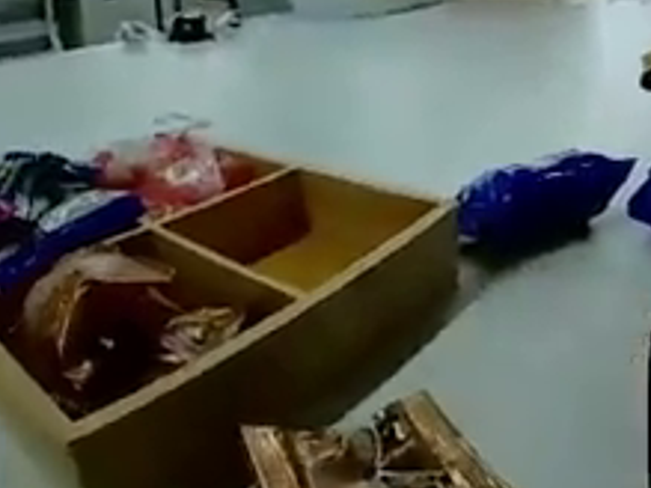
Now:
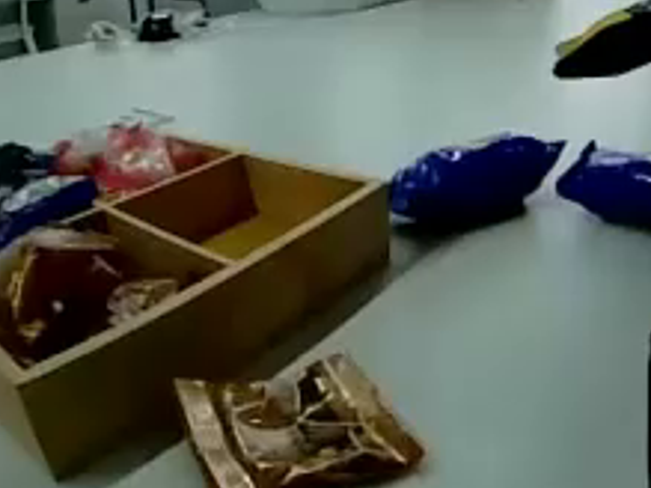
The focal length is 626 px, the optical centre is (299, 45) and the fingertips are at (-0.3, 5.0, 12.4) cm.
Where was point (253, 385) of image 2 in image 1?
[327, 430]
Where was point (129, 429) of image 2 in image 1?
[183, 475]
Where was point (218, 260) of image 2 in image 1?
[284, 291]
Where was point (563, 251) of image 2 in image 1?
[634, 276]
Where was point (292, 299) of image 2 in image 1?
[359, 329]
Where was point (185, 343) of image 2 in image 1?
[247, 381]
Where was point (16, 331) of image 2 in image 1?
[61, 374]
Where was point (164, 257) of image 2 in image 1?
[221, 284]
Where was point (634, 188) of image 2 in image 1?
out of view
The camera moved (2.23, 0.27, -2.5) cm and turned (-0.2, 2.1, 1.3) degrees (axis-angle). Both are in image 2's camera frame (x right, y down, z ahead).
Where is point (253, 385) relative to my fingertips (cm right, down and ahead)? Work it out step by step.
Match in image 1: (327, 430)
Lens distortion: too large to triangulate
Estimated depth ≈ 20.1 cm
Right of the camera ≈ -1.7 cm
Down from the camera ≈ 12.2 cm
From the fingertips = (right, down, depth) − fingertips = (-1.7, 12.2, 20.1) − (-0.3, 5.0, 12.4) = (-1.4, 7.2, 7.7) cm
Is that point where the fingertips would close? no
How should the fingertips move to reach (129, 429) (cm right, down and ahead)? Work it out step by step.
Match in image 1: (183, 475)
Lens distortion: too large to triangulate
Estimated depth ≈ 19.1 cm
Right of the camera ≈ -6.2 cm
Down from the camera ≈ 14.0 cm
From the fingertips = (right, down, depth) − fingertips = (-6.2, 14.0, 19.1) − (-0.3, 5.0, 12.4) = (-5.9, 9.0, 6.7) cm
Is that point where the fingertips would close? no
